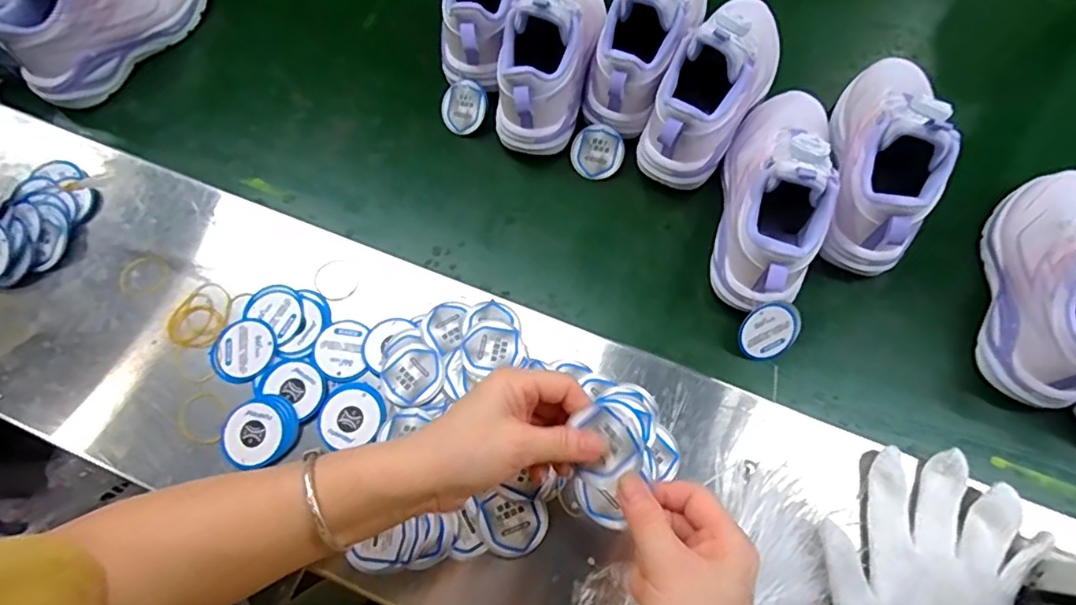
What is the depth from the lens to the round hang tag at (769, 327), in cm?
45.8
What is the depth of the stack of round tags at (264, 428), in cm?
41.6
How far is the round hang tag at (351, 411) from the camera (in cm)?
42.3
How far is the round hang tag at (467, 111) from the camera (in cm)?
54.1
